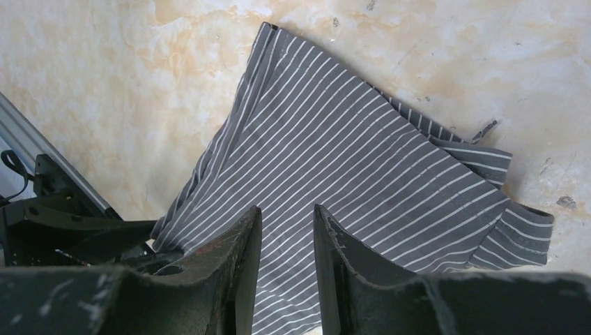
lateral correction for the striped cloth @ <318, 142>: right
